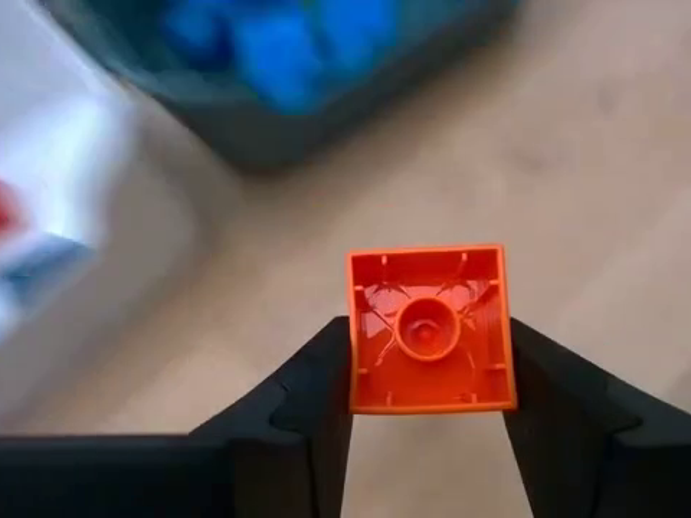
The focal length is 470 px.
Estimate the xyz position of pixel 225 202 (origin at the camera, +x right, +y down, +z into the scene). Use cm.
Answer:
(-5.5, -2.6, 22.0)

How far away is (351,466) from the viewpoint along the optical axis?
0.173 m

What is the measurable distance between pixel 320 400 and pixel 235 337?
135mm

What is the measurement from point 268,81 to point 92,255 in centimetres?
11.0

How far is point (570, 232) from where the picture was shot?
0.190 meters

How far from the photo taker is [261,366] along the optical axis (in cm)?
19.2

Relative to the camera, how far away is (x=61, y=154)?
23.8cm

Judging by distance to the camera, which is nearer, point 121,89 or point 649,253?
point 649,253

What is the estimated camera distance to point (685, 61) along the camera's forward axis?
209 millimetres

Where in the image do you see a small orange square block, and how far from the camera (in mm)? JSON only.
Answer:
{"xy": [426, 330], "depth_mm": 94}

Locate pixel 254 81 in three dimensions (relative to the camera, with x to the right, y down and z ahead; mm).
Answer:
(-38, -76, 201)

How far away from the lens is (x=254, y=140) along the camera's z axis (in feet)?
0.599

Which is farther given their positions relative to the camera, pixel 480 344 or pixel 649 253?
pixel 649 253

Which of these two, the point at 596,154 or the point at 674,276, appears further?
the point at 596,154

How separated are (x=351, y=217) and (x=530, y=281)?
0.081 metres

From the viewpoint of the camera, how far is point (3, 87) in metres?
0.232

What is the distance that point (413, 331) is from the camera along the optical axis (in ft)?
0.309

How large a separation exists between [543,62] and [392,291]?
0.595 feet
